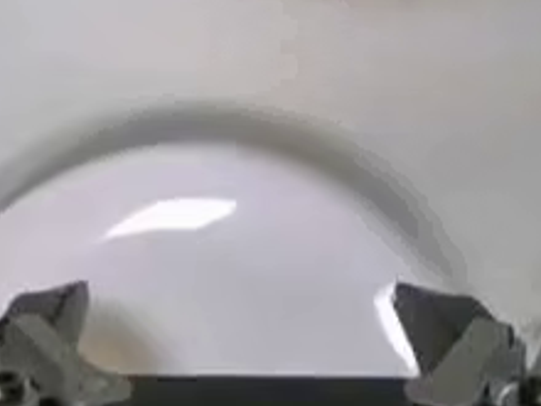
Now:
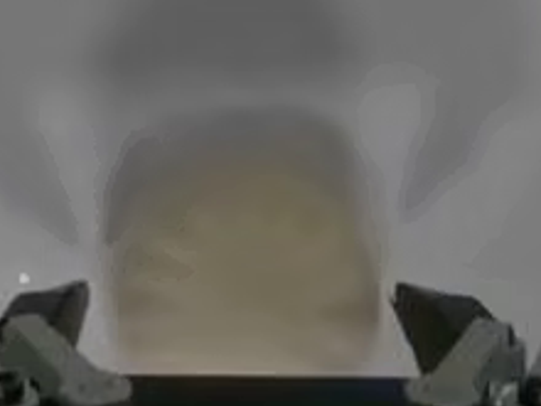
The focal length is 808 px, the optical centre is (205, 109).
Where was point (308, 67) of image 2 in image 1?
out of view
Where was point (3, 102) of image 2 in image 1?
out of view
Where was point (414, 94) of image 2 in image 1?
out of view
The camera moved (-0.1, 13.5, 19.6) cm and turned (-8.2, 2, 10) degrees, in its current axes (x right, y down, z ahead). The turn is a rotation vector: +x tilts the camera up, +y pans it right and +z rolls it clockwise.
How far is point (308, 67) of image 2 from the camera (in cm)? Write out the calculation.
Same point in image 1: out of view, so can't triangulate
Estimated depth ≈ 25.4 cm
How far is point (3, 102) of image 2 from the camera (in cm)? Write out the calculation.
Same point in image 1: out of view, so can't triangulate
Estimated depth ≈ 24.5 cm
